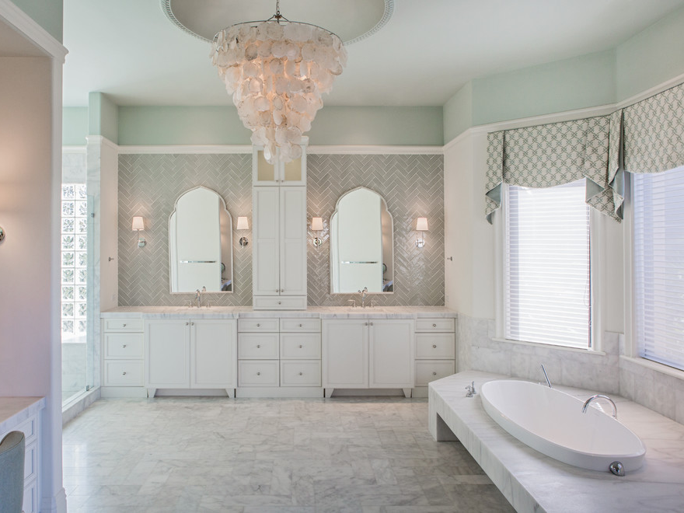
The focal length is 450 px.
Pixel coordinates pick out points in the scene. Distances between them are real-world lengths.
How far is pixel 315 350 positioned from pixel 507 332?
6.15 feet

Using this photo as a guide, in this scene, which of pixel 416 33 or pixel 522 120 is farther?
pixel 522 120

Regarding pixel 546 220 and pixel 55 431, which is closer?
pixel 55 431

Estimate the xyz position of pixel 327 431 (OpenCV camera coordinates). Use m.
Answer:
(-0.12, 1.48, 3.77)

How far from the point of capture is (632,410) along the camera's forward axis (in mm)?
3232

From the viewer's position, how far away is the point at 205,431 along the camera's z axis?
12.3 ft

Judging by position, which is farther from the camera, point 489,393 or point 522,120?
point 522,120

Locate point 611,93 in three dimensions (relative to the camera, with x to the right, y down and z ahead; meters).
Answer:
(2.15, -1.30, 3.63)

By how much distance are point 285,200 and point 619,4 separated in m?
3.11

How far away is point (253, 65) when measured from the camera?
2.18 m

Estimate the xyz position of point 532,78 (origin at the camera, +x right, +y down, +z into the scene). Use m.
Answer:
(1.68, -1.57, 3.97)

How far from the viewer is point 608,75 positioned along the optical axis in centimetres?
364

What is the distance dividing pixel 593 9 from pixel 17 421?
4.20 meters

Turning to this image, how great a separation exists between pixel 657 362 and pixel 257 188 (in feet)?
12.2

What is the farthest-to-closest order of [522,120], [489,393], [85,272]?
[85,272] → [522,120] → [489,393]

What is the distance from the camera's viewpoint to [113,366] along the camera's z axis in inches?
179

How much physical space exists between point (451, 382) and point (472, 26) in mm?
2807

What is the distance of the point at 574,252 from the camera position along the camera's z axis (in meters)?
3.81

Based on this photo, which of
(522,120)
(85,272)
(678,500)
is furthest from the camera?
(85,272)

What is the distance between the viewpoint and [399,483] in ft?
9.64

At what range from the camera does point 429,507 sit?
265 cm

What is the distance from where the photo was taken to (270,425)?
12.7 feet

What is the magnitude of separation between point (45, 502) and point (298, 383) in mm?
2503
